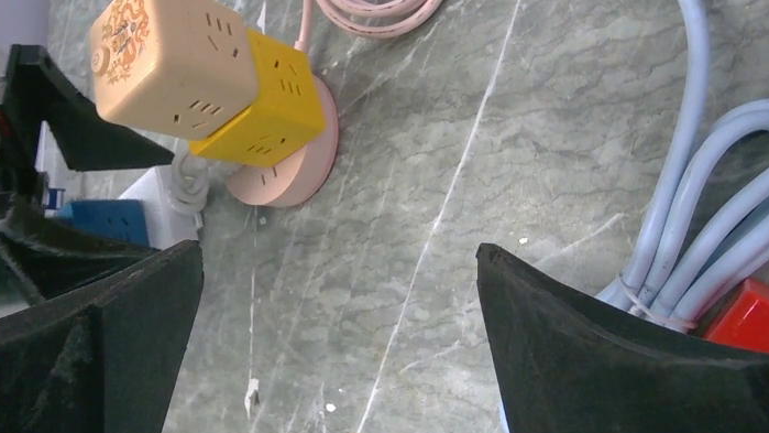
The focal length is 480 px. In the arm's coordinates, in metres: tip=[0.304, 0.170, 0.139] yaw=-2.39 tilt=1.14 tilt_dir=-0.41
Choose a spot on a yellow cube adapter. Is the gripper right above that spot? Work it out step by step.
Yellow cube adapter: pixel (281, 121)
Going straight down, the gripper lands at: (509, 249)
Error right in the picture: about -0.099 m
Error up in the picture: about 0.071 m
Picture right, in the arm's axes = (cos(yaw), sin(yaw)) = (cos(-2.39), sin(-2.39)) = (-0.731, -0.683)
Picture up, in the arm's axes = (-sin(yaw), cos(yaw)) = (0.683, -0.731)
Move = error right * picture right + error up * picture up = -0.099 * (-0.731, -0.683) + 0.071 * (0.683, -0.731) = (0.121, 0.016) m
Goal = tip + move = (0.304, 0.170) + (0.121, 0.016) = (0.425, 0.186) m
Distance to move = sqrt(0.121^2 + 0.016^2) = 0.122 m
Lined up (within 0.02 m)? 0.122 >= 0.02, so no
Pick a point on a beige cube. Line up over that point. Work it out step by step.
Beige cube: pixel (174, 72)
Going straight down, the gripper lands at: (509, 249)
Error right in the picture: about -0.086 m
Error up in the picture: about 0.076 m
Picture right, in the arm's axes = (cos(yaw), sin(yaw)) = (cos(-2.39), sin(-2.39)) = (-0.731, -0.683)
Picture up, in the arm's axes = (-sin(yaw), cos(yaw)) = (0.683, -0.731)
Move = error right * picture right + error up * picture up = -0.086 * (-0.731, -0.683) + 0.076 * (0.683, -0.731) = (0.115, 0.003) m
Goal = tip + move = (0.304, 0.170) + (0.115, 0.003) = (0.419, 0.173) m
Distance to move = sqrt(0.115^2 + 0.003^2) = 0.115 m
Already lined up (within 0.02 m)? 0.115 >= 0.02, so no
